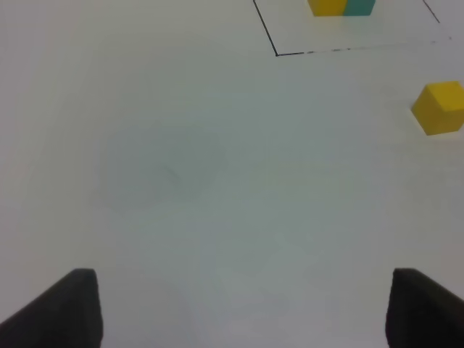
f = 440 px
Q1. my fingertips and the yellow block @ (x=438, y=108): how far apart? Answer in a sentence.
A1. The gap from the gripper tips to the yellow block @ (x=438, y=108) is around 38.5 cm.

